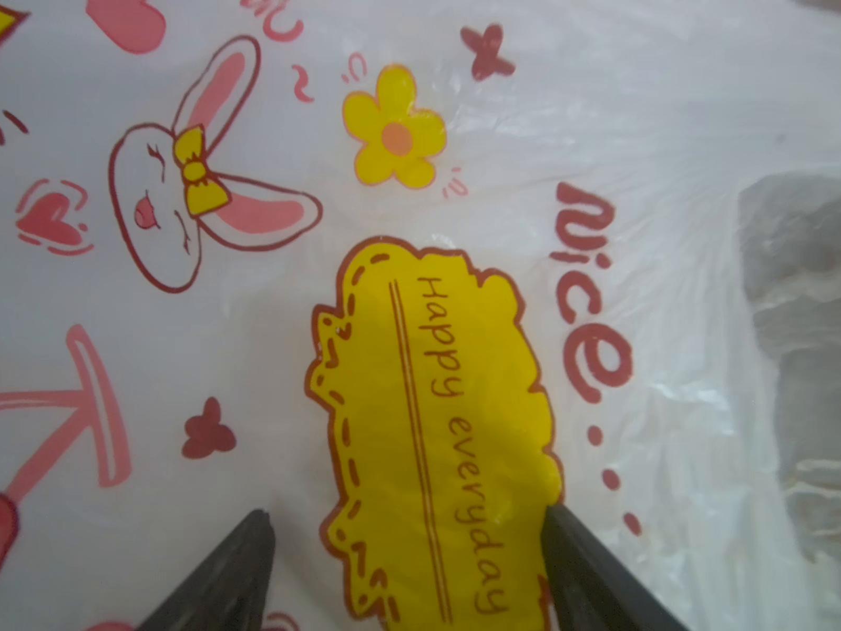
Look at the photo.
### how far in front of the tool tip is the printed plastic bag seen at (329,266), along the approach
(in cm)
4.2 centimeters

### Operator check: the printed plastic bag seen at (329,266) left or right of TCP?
Left

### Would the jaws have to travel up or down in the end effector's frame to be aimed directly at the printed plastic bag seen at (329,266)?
Up

